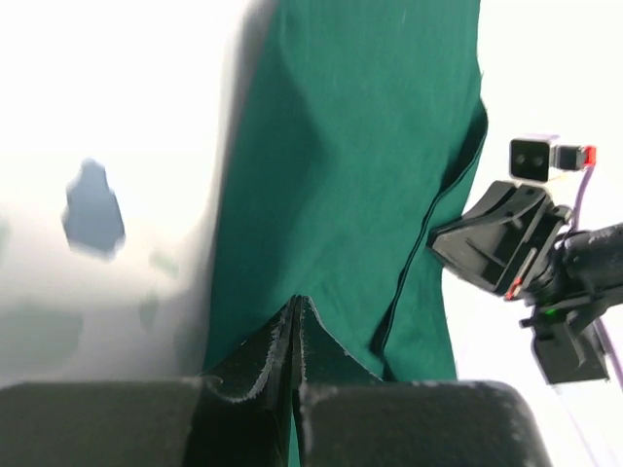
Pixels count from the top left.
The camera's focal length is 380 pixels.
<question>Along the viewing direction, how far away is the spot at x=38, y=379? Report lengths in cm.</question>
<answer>7.8</answer>
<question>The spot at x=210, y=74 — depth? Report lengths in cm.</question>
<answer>9.3</answer>
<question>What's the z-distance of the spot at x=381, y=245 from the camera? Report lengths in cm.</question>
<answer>21.7</answer>
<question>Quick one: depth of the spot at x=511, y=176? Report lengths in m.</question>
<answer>0.378</answer>
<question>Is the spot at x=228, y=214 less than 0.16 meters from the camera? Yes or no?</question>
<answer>Yes.</answer>
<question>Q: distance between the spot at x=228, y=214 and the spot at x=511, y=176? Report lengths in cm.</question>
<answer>35.2</answer>
